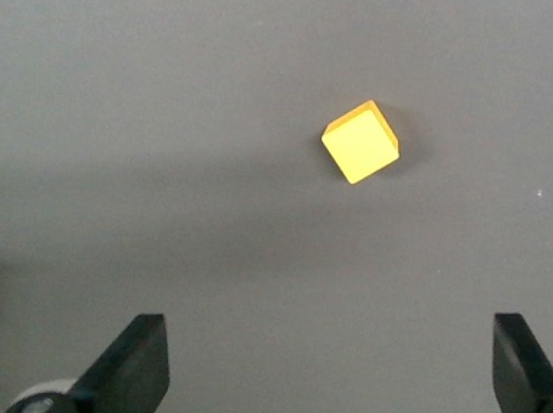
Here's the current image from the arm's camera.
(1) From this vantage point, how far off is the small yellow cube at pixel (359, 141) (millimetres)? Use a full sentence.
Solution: The small yellow cube at pixel (359, 141) is at a depth of 488 mm.
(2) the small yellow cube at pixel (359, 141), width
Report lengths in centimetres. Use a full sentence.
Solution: From the image, the width of the small yellow cube at pixel (359, 141) is estimated at 5.5 cm.
